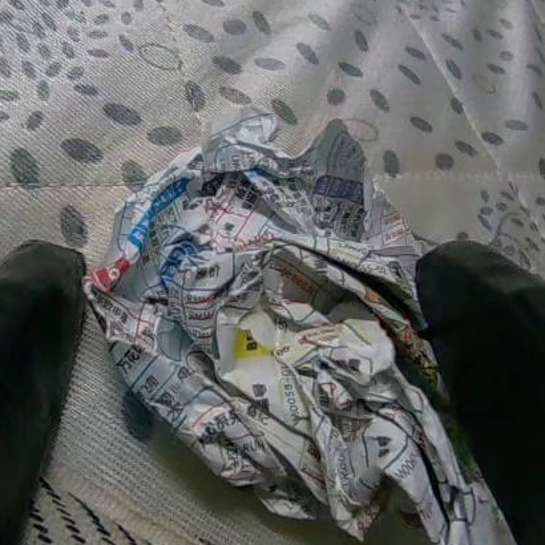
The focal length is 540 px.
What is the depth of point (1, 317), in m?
0.072
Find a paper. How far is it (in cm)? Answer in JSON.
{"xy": [253, 293], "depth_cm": 9.0}
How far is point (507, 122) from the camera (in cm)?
16.3
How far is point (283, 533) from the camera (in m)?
0.086
